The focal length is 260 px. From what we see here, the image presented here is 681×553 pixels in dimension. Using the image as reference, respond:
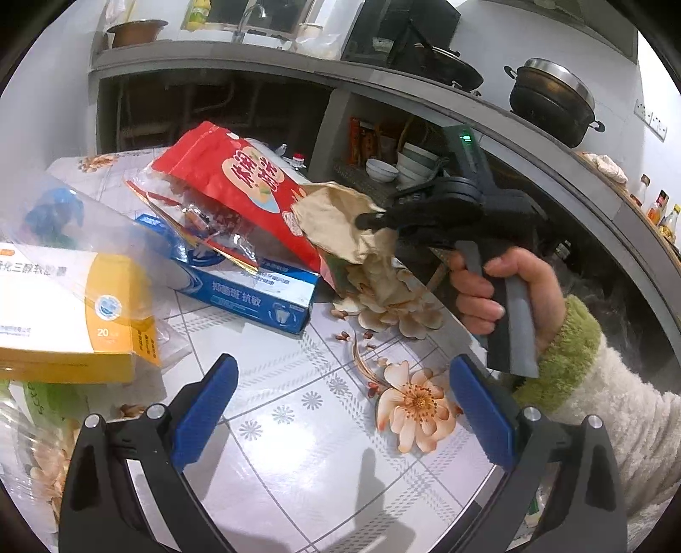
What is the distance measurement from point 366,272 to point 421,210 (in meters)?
0.095

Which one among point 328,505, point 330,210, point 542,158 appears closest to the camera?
point 328,505

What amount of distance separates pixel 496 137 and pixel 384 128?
2.173 ft

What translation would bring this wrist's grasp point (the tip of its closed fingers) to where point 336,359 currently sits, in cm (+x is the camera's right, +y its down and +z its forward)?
(-0.3, 2.4, 6.9)

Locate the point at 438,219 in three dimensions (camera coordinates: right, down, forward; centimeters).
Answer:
(7.1, -4.8, 17.7)

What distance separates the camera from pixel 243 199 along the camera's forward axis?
16.6 cm

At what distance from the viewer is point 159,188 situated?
0.145 meters

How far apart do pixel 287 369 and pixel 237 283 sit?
7.2 centimetres

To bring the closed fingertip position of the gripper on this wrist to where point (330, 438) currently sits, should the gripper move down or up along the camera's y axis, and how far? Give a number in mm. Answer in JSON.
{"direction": "down", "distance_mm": 66}

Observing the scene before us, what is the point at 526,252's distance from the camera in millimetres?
149

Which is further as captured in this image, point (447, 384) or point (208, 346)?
point (447, 384)

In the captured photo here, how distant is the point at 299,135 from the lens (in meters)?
1.295

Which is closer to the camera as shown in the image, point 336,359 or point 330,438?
point 330,438

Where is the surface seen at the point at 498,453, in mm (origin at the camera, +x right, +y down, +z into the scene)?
(50, 54, 59)

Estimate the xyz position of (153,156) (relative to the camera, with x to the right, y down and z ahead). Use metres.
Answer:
(-0.379, -0.261, 0.378)

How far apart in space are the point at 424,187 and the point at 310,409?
0.579ft

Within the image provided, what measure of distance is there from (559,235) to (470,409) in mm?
976

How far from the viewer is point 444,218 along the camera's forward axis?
17.4 centimetres

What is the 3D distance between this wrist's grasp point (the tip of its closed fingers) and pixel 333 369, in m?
0.069

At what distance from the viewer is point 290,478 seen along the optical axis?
12.3cm

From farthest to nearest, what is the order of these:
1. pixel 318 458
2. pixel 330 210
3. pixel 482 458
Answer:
pixel 330 210, pixel 482 458, pixel 318 458

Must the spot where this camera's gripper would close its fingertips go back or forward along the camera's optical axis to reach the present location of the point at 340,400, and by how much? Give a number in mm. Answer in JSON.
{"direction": "forward", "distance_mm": 44}

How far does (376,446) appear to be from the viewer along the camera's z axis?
0.507 feet

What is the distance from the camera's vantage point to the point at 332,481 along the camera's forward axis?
12.9cm

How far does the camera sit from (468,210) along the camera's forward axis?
0.520 feet

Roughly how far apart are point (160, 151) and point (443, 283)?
0.854 metres

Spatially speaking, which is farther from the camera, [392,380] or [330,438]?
[392,380]
